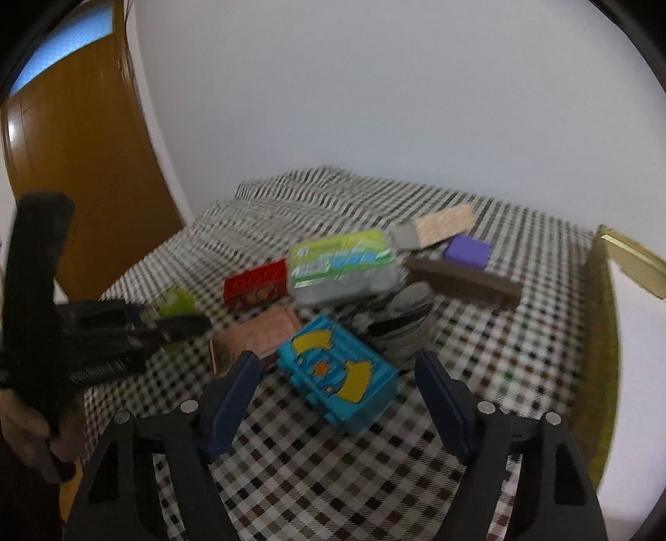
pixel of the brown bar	<462, 281>
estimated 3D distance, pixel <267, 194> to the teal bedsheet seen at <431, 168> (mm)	No teal bedsheet in view
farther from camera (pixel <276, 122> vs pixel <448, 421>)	pixel <276, 122>
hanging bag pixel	Not visible
